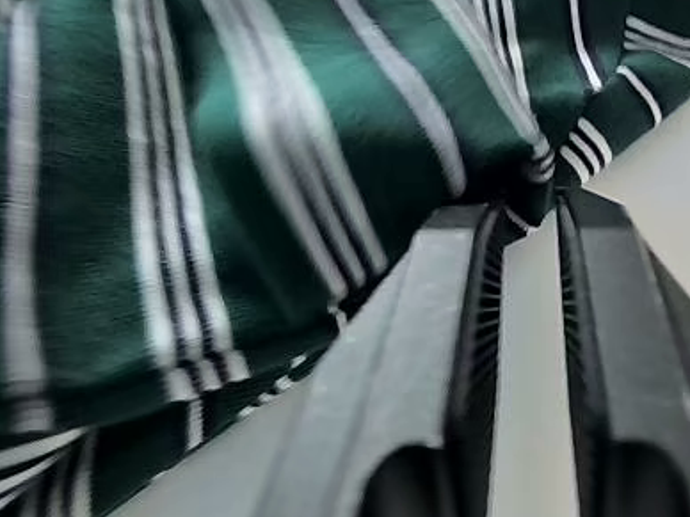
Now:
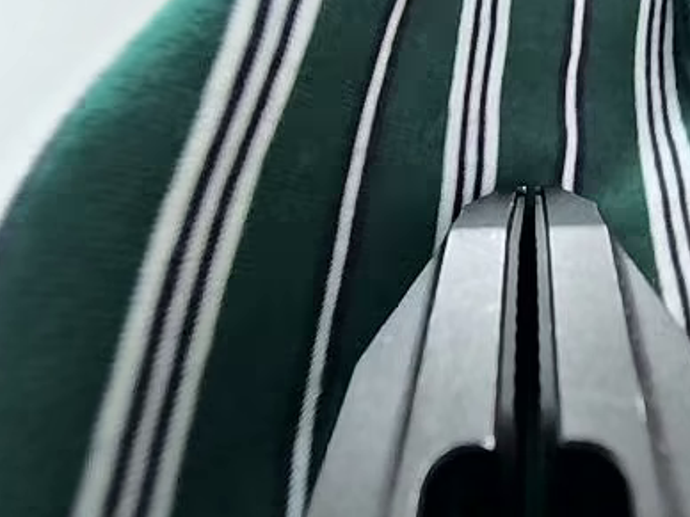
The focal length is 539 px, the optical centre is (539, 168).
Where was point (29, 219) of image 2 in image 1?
out of view
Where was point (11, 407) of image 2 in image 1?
out of view
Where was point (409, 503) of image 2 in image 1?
on the gripper
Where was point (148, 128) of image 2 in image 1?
out of view
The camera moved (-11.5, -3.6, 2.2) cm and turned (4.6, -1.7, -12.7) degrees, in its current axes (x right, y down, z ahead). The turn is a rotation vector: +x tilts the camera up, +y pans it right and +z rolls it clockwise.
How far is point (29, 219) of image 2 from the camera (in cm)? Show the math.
In image 1: out of view, so can't triangulate
Depth: about 6.3 cm
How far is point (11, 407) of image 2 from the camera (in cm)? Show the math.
In image 1: out of view, so can't triangulate
Depth: about 5.7 cm
